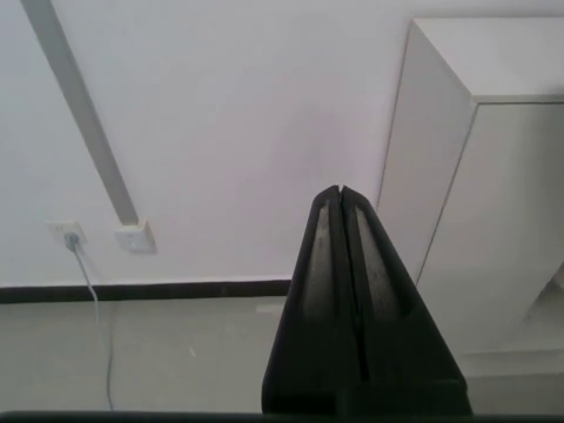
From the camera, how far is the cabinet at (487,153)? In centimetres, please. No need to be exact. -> 44 centimetres
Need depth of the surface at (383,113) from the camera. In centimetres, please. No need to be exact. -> 72 centimetres
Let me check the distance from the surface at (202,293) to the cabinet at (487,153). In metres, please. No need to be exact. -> 0.86 metres
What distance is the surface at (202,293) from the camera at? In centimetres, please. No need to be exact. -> 110 centimetres
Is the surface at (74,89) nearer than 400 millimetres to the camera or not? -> no
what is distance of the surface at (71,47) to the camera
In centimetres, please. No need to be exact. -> 65 centimetres
